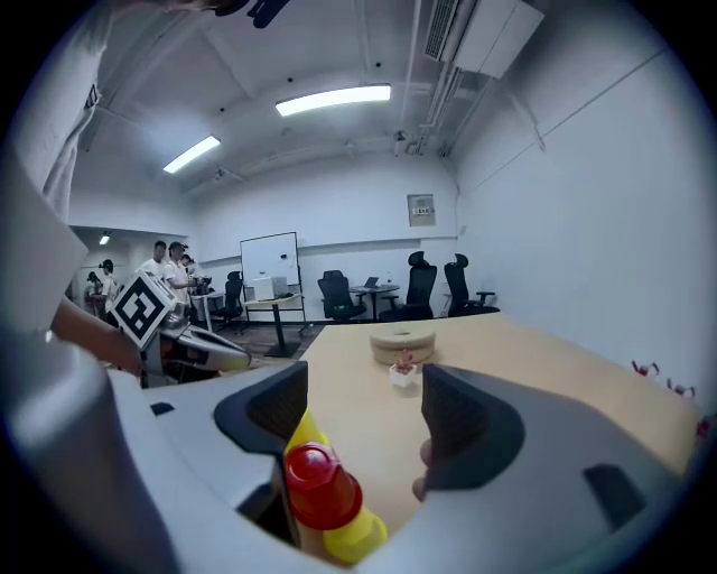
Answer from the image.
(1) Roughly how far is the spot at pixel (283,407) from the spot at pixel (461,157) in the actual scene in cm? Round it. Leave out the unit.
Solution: 335
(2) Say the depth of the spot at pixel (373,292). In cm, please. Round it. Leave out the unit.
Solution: 223
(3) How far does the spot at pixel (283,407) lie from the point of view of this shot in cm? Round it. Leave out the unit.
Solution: 7
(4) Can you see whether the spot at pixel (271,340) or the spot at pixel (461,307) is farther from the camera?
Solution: spot at pixel (271,340)
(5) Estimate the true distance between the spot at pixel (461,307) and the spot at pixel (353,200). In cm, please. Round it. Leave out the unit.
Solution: 234
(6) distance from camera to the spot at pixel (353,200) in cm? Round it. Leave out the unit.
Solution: 270
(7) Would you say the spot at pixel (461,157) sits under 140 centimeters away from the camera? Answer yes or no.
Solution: No.
